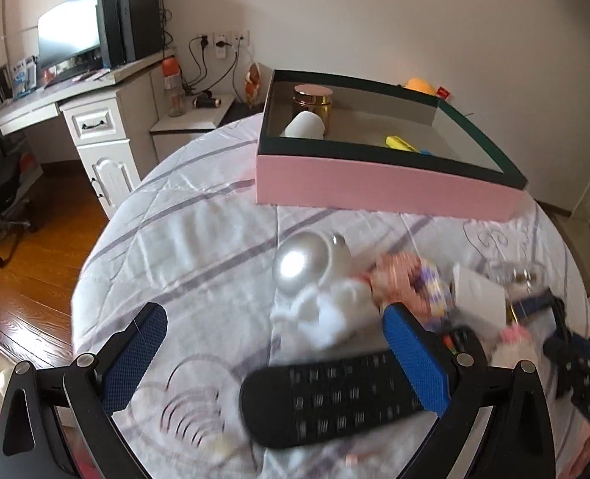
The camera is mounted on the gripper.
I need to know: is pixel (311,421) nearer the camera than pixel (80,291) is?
yes
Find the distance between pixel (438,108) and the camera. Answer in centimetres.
34.1
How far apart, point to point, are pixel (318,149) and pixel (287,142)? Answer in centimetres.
2.2
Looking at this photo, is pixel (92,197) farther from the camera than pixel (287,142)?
yes
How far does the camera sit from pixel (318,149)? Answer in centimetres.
17.2
